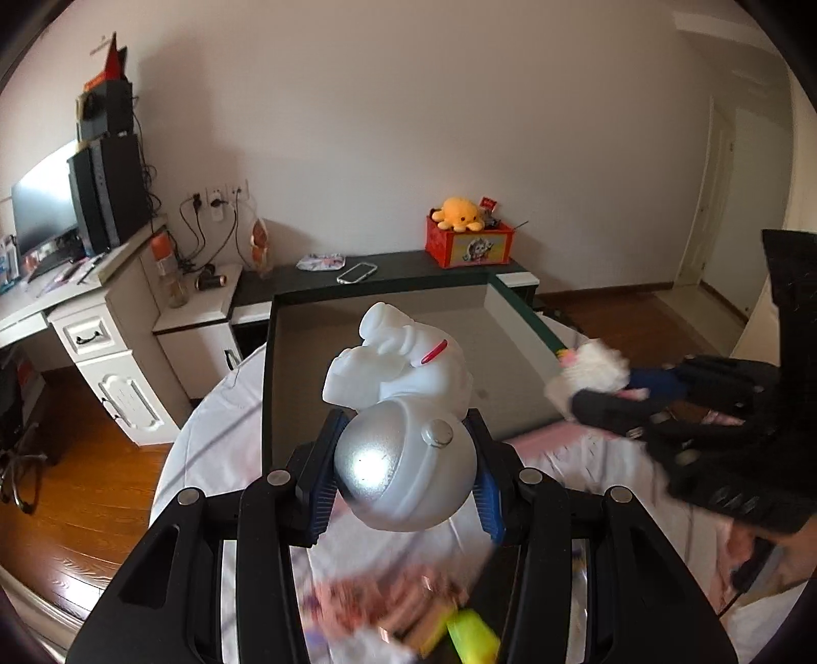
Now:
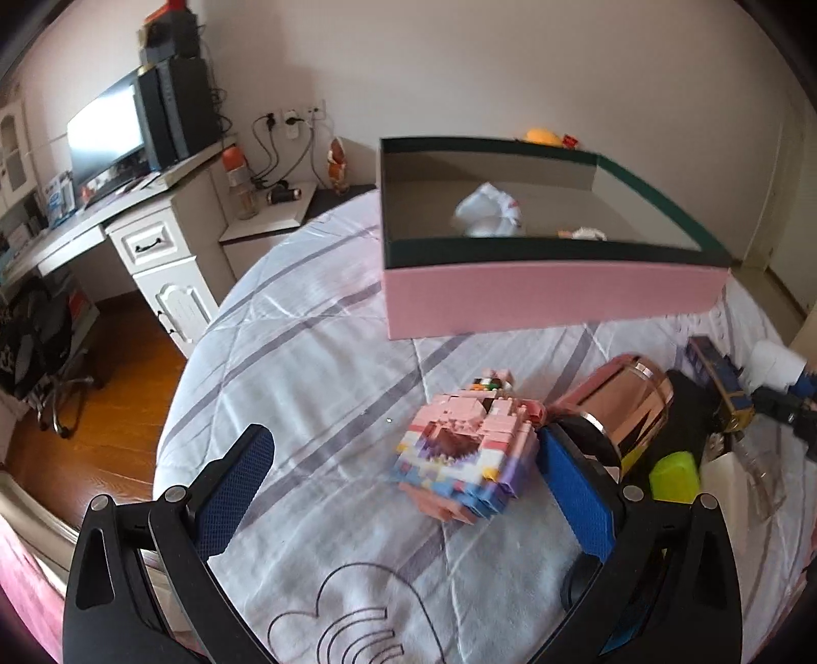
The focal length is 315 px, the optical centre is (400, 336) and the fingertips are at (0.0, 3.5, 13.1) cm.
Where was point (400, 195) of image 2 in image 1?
[293, 347]
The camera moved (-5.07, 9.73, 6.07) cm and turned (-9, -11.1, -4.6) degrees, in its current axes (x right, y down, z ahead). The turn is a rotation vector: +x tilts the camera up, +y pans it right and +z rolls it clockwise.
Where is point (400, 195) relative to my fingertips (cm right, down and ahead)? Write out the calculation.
Same point in image 1: (293, 347)
Lens distortion: too large to triangulate
Depth by eye ≈ 29.1 cm
Right of the camera ≈ 0.0 cm
Down from the camera ≈ -14.0 cm
Offset = (right, down, depth) - fingertips = (0.0, -14.0, 29.1) - (0.0, 3.5, 13.1) = (0.0, -17.5, 16.0) cm
Is that point where the fingertips would close? no
